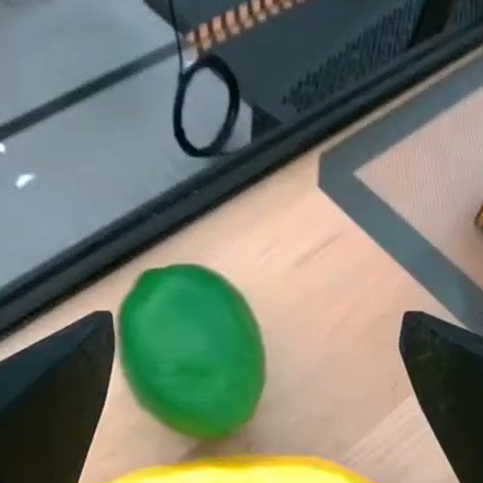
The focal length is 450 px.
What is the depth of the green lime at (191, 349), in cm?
20.2
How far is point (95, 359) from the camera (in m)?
0.095
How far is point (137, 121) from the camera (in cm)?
150.3
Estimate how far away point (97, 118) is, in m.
1.515
